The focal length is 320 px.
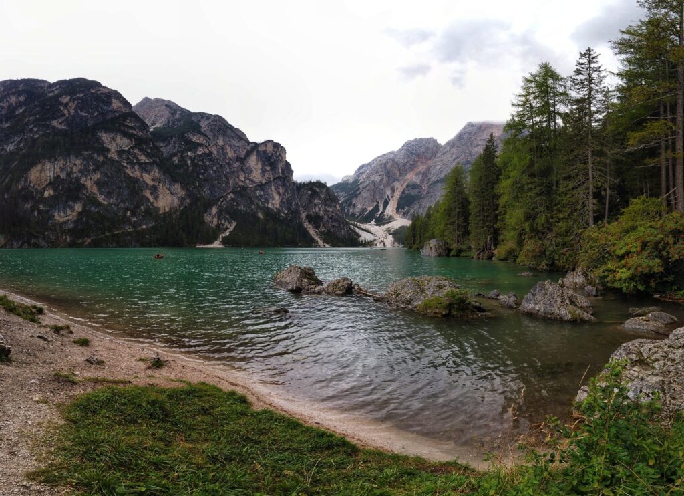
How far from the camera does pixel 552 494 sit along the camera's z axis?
3.83m

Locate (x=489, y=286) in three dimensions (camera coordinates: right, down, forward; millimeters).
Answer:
(16322, 4256, 35156)

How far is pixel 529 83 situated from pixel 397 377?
54523mm

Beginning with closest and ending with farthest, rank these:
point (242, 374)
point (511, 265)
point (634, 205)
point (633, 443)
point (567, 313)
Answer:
1. point (633, 443)
2. point (242, 374)
3. point (567, 313)
4. point (634, 205)
5. point (511, 265)

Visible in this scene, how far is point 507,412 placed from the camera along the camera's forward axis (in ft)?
34.3

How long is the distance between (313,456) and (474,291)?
28.9m

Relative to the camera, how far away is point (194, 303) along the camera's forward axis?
26734 millimetres

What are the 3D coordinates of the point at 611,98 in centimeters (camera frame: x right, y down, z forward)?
(3236, -1793, 3809)

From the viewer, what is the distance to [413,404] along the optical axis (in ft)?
36.2

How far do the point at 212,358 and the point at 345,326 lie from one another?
8.53m

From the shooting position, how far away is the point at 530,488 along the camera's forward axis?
388 cm

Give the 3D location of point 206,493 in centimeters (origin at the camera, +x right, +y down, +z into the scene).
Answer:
(-201, 362, 468)

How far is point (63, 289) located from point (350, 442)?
38.5 meters

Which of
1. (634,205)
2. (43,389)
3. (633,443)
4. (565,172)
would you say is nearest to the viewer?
(633,443)

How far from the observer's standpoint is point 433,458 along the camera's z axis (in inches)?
318

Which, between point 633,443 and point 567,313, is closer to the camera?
point 633,443

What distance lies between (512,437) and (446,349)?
7.25m

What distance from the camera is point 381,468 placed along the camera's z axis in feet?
21.3

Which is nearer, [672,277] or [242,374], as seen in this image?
[242,374]

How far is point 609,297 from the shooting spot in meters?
28.2

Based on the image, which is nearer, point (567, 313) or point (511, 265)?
point (567, 313)

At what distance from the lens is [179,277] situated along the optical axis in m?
45.5

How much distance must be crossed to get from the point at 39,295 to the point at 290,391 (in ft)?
102
